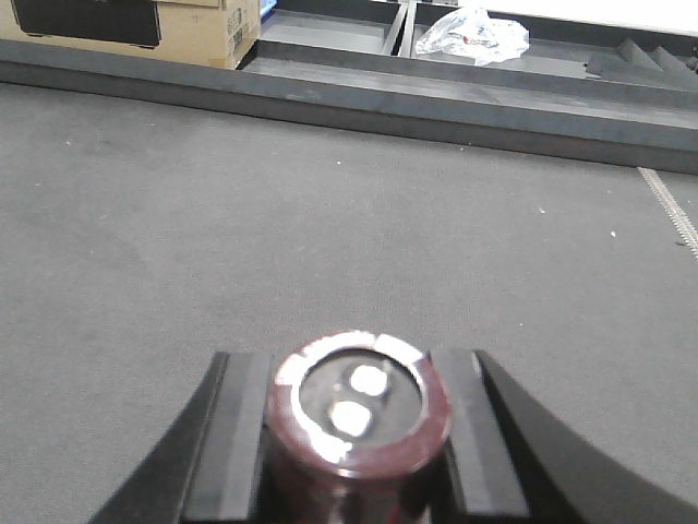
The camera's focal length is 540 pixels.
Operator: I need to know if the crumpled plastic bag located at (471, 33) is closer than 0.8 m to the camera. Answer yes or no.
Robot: No
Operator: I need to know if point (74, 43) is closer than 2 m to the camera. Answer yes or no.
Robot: Yes
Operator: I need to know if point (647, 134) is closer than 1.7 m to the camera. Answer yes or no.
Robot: Yes
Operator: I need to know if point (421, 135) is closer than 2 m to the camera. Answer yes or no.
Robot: Yes
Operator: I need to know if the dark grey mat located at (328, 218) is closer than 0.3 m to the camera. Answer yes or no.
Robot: No
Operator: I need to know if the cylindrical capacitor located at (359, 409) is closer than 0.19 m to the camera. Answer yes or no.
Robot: Yes
